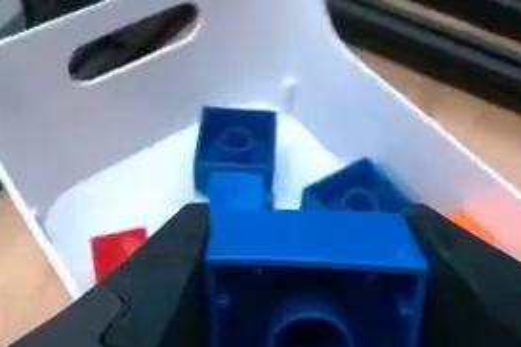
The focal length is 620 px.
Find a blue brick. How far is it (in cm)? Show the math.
Location: (233, 149)
Opposite edges: (196, 148), (274, 153)
Apparent span = sqrt((274 - 196)**2 + (153 - 148)**2) = 78 px
True span ~ 3.3 cm
Depth = focal length * true span / apparent span = 620 * 3.3 / 78 = 26.2 cm
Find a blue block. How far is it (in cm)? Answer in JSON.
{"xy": [313, 271], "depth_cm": 9.0}
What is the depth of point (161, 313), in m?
0.067
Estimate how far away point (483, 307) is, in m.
0.071
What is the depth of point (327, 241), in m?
0.091
